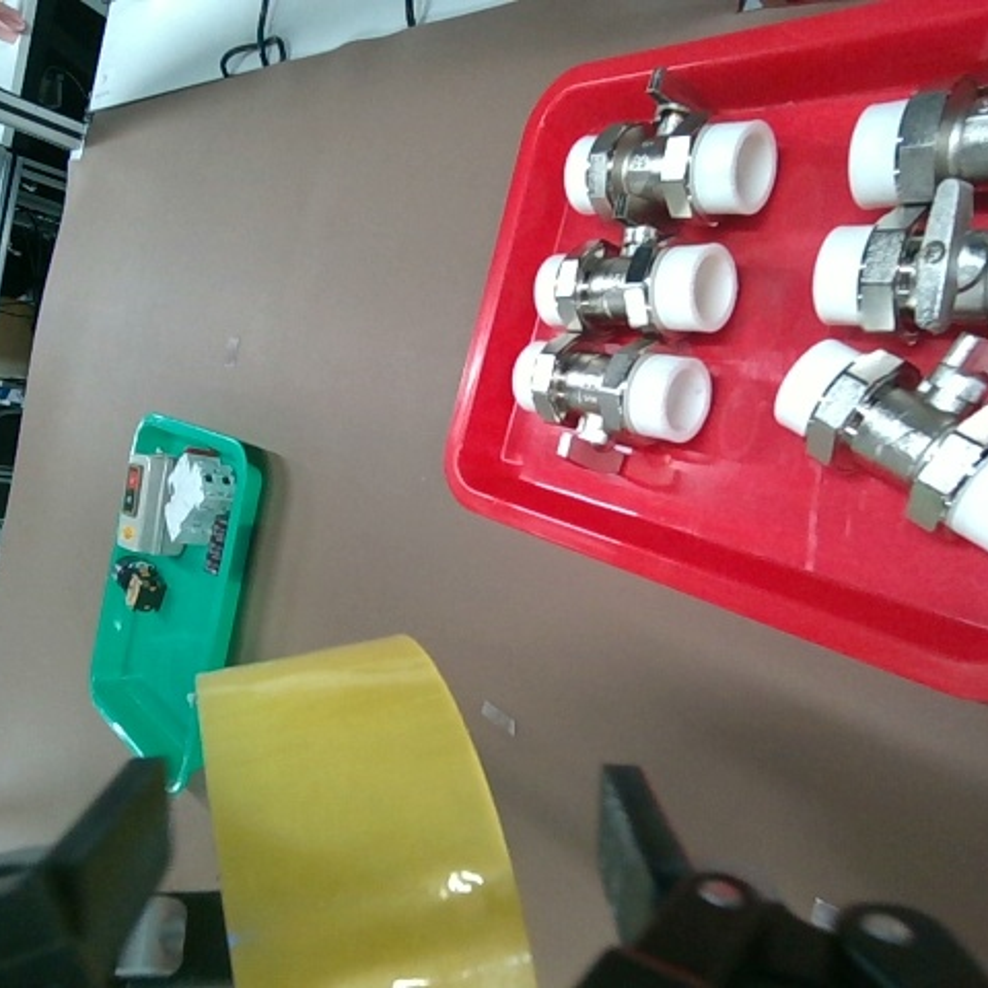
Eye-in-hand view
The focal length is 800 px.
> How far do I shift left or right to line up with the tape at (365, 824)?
left: 0.4 centimetres
